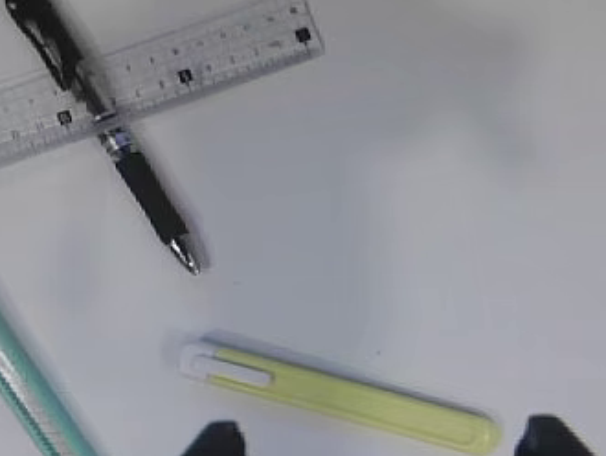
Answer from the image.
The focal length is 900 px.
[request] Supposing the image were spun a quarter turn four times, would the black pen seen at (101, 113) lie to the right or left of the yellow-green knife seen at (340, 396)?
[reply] left
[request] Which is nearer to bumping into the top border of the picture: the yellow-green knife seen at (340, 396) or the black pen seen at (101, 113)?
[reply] the black pen
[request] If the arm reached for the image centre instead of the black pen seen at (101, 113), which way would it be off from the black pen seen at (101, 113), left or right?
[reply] right
